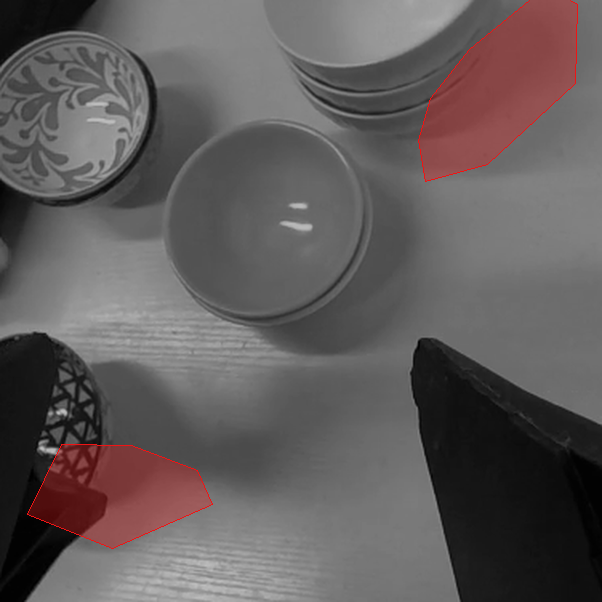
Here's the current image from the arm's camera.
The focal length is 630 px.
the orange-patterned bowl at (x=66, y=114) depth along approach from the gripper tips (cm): 29
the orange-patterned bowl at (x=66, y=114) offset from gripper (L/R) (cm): left by 13
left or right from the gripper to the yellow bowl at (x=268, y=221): right
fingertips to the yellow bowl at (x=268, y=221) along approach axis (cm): 18
